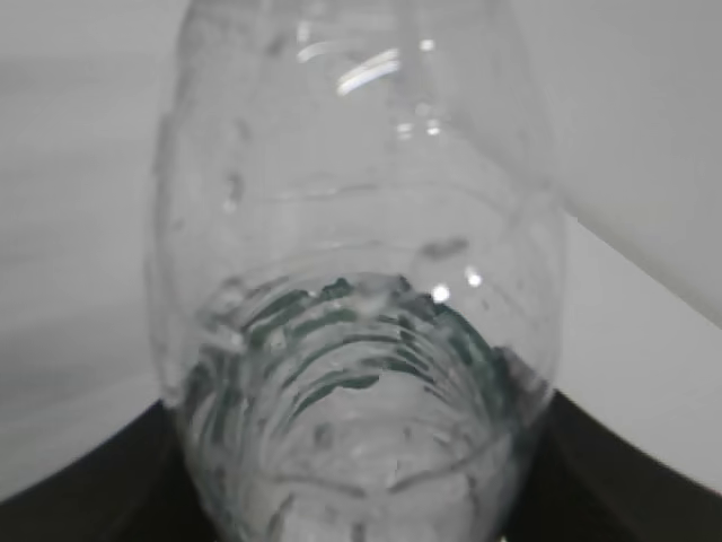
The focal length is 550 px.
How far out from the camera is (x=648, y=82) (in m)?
0.409

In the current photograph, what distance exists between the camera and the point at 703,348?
38.5 centimetres

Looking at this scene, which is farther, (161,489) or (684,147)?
(684,147)

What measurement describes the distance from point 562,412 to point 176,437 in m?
0.060

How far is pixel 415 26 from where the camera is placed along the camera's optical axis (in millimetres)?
417

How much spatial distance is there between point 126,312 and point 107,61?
0.807ft

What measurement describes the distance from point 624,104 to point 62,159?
403 millimetres

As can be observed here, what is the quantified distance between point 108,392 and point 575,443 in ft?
0.776

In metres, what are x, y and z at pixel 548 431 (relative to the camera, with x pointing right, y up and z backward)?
(0.028, -0.027, -0.084)

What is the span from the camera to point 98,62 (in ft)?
1.439

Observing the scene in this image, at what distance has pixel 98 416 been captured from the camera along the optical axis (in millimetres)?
250

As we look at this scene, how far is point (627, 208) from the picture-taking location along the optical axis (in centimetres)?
44.9

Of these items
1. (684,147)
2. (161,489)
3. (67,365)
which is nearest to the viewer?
(161,489)

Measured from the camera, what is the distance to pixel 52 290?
0.964ft

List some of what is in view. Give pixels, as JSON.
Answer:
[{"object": "water", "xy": [361, 374]}]

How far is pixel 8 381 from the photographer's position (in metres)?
0.252

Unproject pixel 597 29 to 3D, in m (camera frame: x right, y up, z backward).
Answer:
(0.178, 0.168, -0.426)

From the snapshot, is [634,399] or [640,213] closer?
[634,399]
